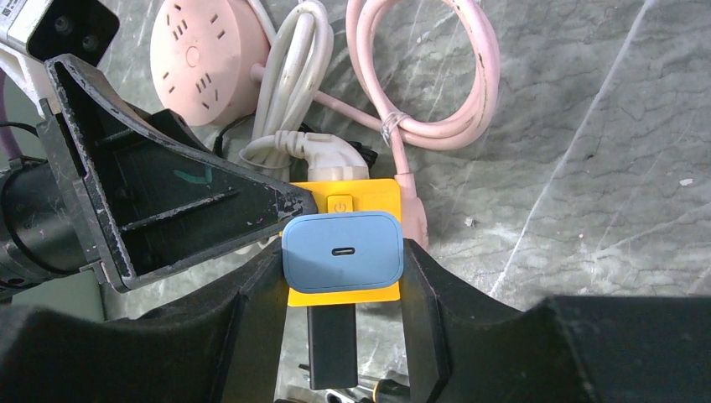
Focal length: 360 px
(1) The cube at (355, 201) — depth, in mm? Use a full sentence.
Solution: The cube at (355, 201) sits 175 mm from the camera.
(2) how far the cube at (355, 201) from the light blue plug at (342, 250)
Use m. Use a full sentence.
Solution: Taking depth into account, the cube at (355, 201) and the light blue plug at (342, 250) are 0.051 m apart.
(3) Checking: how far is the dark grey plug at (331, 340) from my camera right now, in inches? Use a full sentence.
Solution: The distance from the camera to the dark grey plug at (331, 340) is 7.4 in.
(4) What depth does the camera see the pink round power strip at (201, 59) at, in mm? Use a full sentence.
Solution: From the lens, the pink round power strip at (201, 59) is about 252 mm away.
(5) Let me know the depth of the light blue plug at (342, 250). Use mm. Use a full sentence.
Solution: Seen from the camera, the light blue plug at (342, 250) lies at a depth of 127 mm.
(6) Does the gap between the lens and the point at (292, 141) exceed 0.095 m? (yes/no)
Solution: Yes
